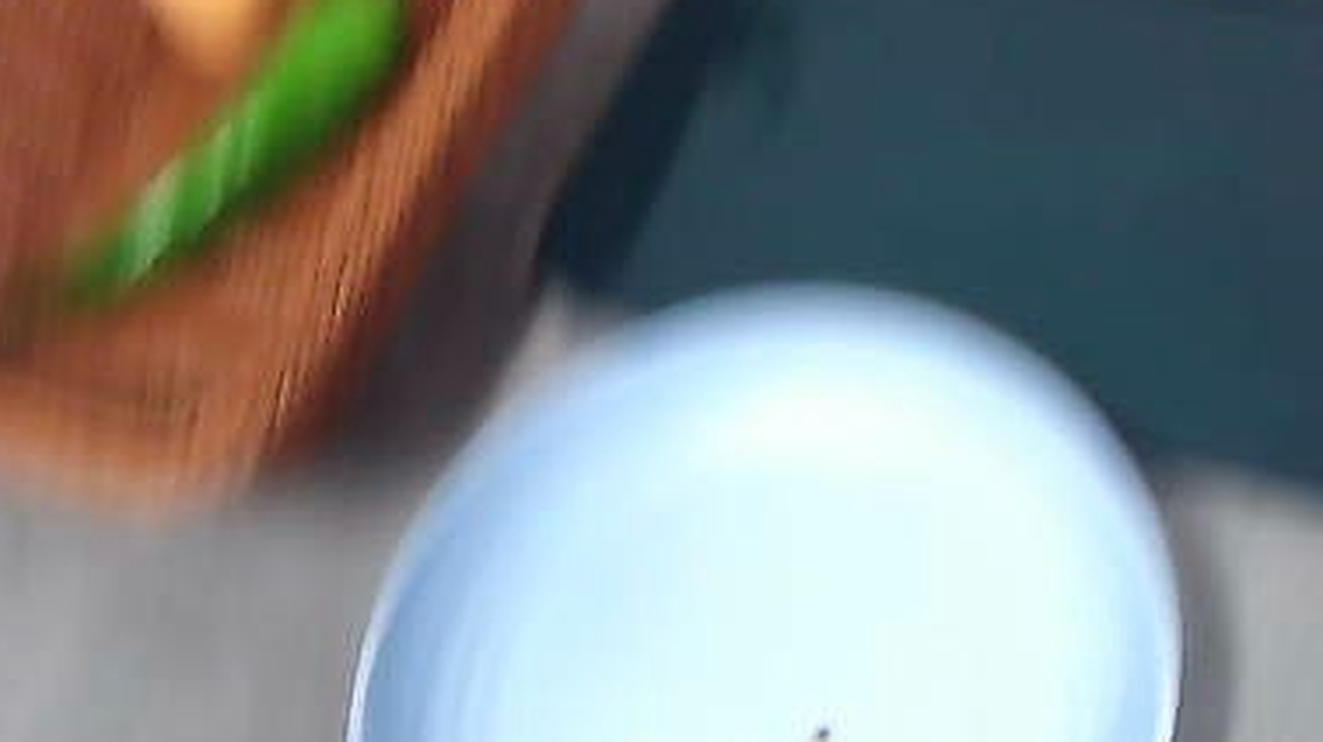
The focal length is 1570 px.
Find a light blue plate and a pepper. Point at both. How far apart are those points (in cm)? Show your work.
Light blue plate: pixel (806, 509), depth ≈ 41.0 cm
Pepper: pixel (337, 47), depth ≈ 48.7 cm
Gap in the image plane ≈ 20.2 cm
Depth gap = 48.7 − 41.0 = 7.7 cm
Distance = √(gap in the image plane² + depth gap²) = √(20.2² + 7.7²) = 21.6 cm
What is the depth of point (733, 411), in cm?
41.5
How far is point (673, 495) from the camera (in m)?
0.42
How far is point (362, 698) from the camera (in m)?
0.40
